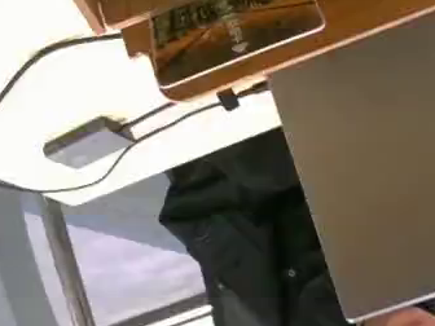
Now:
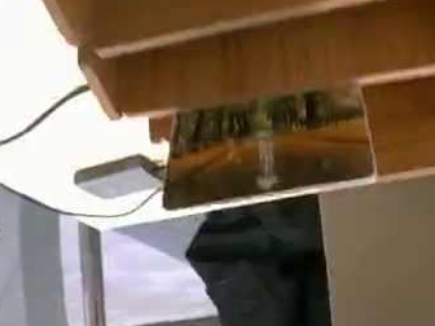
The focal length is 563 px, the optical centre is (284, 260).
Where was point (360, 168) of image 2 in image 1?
[312, 20]
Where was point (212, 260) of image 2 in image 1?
[187, 220]
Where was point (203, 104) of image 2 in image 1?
[172, 5]
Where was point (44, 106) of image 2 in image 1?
[5, 81]
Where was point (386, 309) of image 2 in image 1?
[358, 196]
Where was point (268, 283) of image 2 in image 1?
[245, 232]
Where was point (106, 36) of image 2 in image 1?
out of view
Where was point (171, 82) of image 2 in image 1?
out of view
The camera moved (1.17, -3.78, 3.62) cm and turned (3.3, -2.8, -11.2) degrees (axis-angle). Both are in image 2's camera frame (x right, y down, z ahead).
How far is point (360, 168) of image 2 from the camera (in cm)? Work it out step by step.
In image 1: (312, 20)
Lens distortion: small
Without the rotation = (312, 20) rotated by (-3.3, 2.8, 11.2) degrees = (381, 68)
Disparity in y = 68 - 168 = -100 px
Pixels from centre = 68 - 260 = -192 px
Depth = (focal length * move down - pixels from centre * move ahead) / disparity = (563 * (-3.78) - (-192) * 3.62) / (-100) = (-2128.14 - (-695.04)) / (-100) = -1433.1 / (-100) = 14.3 cm
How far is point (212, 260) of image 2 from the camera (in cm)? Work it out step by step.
In image 1: (187, 220)
Lens distortion: small
Without the rotation = (187, 220) rotated by (-3.3, 2.8, 11.2) degrees = (222, 237)
Disparity in y = 237 - 260 = -23 px
Pixels from centre = 237 - 260 = -23 px
Depth = (focal length * move down - pixels from centre * move ahead) / disparity = (563 * (-3.78) - (-23) * 3.62) / (-23) = (-2128.14 - (-83.26)) / (-23) = -2044.88 / (-23) = 88.9 cm
